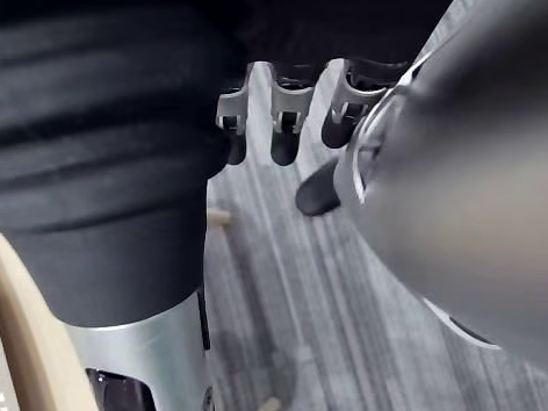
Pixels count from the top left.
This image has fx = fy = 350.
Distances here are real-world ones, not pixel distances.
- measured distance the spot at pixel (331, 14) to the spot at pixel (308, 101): 3.6 inches
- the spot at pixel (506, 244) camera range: 4.2 inches
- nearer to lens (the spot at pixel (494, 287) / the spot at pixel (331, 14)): the spot at pixel (331, 14)
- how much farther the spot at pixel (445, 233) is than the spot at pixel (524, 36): 1.6 inches
